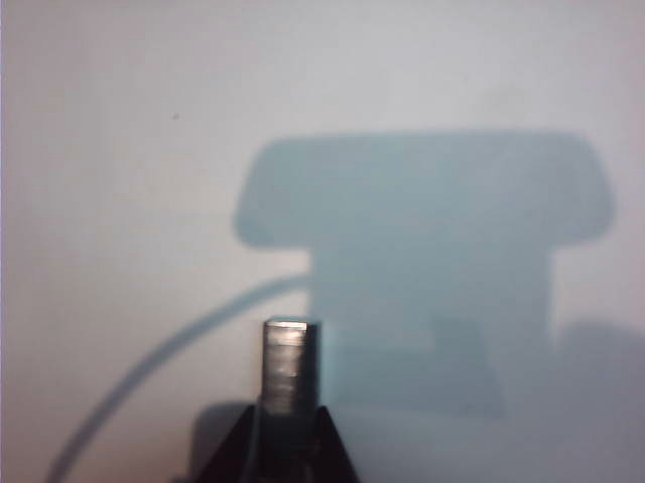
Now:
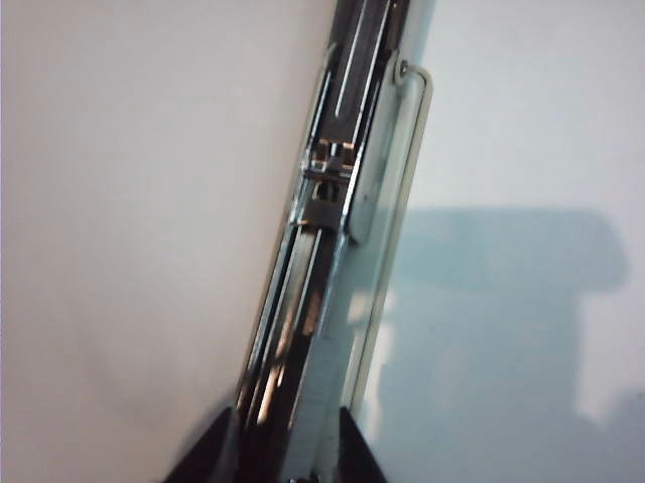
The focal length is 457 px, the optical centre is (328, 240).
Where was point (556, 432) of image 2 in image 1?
[97, 186]
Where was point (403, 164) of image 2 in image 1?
out of view
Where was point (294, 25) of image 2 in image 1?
out of view
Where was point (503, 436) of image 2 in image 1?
[46, 210]
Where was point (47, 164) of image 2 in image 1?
out of view
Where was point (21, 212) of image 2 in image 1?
out of view
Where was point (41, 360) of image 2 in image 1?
out of view
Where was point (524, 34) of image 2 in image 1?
out of view
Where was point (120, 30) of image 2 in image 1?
out of view
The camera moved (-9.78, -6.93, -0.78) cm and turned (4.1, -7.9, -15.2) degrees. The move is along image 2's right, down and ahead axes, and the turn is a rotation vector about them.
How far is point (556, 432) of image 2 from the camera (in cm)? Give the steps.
Match in image 1: (97, 186)
Lens distortion: small
With the camera's turn undone = (97, 186) rotated by (-4.1, 7.9, 15.2) degrees = (189, 174)
Disparity in x = 189 − 556 = -367 px
Pixels from centre = 189 − 328 = -139 px
Depth = (focal length × move right − pixels from centre × move ahead) / disparity = (457 × (-9.78) − (-139) × (-0.78)) / (-367) = (-4469.46 − 108.42) / (-367) = -4577.88 / (-367) = 12.5 cm
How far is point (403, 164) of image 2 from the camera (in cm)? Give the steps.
Match in image 1: out of view, so can't triangulate
Depth ≈ 13.8 cm
